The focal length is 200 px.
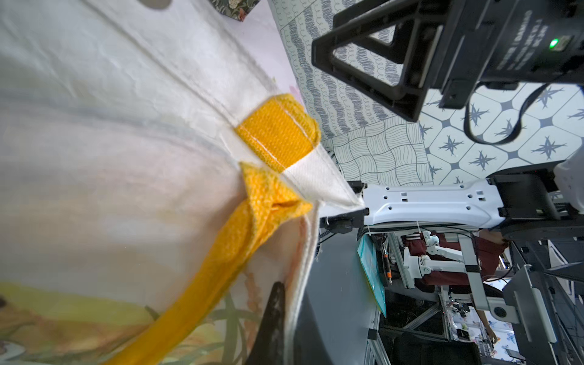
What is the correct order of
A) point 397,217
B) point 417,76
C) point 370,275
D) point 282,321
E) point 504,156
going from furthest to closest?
point 370,275
point 504,156
point 397,217
point 417,76
point 282,321

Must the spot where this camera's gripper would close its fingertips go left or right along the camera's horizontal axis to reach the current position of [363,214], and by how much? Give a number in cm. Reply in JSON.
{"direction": "right", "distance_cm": 12.9}

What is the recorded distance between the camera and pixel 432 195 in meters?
0.34

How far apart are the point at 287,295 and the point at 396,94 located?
0.12m

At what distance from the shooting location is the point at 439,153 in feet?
1.85

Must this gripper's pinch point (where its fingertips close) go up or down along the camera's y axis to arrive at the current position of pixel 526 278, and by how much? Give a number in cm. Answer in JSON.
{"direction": "down", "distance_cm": 15.8}

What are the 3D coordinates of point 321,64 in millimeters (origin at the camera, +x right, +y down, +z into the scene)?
(23, -73, 141)

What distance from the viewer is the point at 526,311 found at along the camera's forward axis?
1.564ft

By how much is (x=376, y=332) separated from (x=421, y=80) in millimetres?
775

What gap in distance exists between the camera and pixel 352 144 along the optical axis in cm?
67.0

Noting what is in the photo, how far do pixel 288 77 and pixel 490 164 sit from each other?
560 millimetres

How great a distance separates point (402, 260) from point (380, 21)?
1.30 meters

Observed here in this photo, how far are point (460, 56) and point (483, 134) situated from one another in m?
0.55

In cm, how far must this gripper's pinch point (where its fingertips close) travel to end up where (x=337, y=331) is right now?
52.4

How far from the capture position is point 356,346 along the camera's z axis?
1.850ft

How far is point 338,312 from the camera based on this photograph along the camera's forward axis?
52.1cm

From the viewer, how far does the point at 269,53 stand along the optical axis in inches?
19.83

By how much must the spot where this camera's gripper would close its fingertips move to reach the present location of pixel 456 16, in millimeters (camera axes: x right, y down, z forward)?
(79, -121, 1)

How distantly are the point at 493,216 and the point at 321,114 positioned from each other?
491 millimetres

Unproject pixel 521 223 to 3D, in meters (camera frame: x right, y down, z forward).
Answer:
(0.337, 0.063, 0.295)

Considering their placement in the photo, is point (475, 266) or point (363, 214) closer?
point (363, 214)

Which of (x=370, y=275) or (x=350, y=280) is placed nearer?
(x=350, y=280)

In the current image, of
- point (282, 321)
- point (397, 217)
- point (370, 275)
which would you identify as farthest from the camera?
point (370, 275)

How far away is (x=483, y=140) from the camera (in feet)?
1.67

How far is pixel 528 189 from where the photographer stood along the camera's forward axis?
11.91 inches

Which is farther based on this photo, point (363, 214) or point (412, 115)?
point (363, 214)

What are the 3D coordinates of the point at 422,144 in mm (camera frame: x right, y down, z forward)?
(377, -88, 573)
